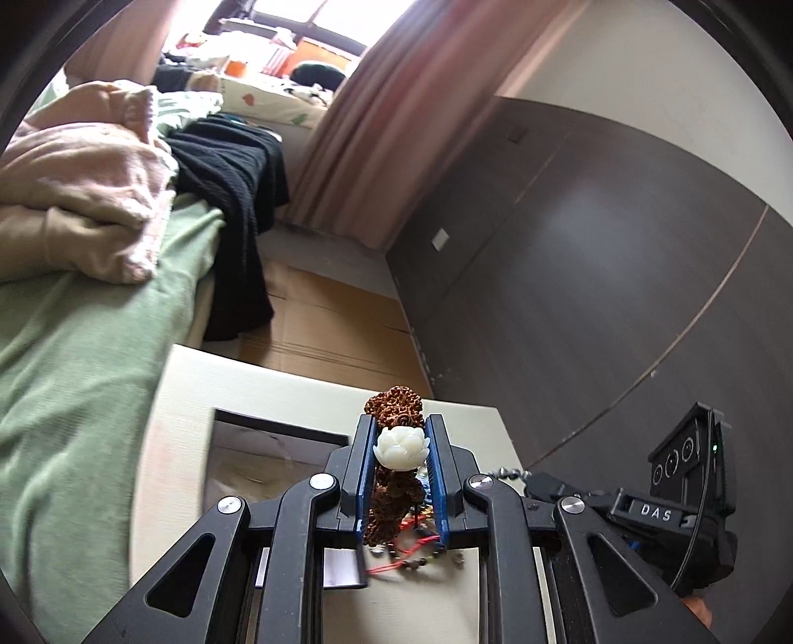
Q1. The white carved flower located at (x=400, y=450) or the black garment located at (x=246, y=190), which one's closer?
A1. the white carved flower

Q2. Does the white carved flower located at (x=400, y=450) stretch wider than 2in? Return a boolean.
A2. false

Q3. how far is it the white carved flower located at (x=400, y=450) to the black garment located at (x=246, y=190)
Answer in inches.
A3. approx. 25.3in

